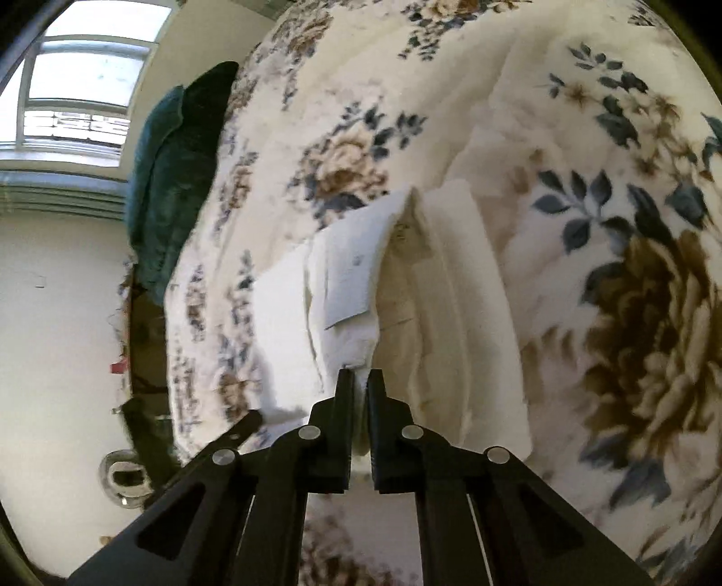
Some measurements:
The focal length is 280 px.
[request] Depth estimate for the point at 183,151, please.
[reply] ~0.749 m
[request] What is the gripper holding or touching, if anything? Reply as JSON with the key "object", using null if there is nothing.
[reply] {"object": "white cloth"}
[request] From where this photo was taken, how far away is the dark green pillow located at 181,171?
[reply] ~0.766 m
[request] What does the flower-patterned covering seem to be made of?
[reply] It seems to be made of soft fabric.
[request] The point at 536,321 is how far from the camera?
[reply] ~0.164 m
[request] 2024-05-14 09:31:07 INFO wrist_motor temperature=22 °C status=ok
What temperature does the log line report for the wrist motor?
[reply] The log line reports a wrist motor temperature of 22 °C.
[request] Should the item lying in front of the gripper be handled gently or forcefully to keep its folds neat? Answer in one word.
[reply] Gently
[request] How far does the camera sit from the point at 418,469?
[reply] ~0.066 m
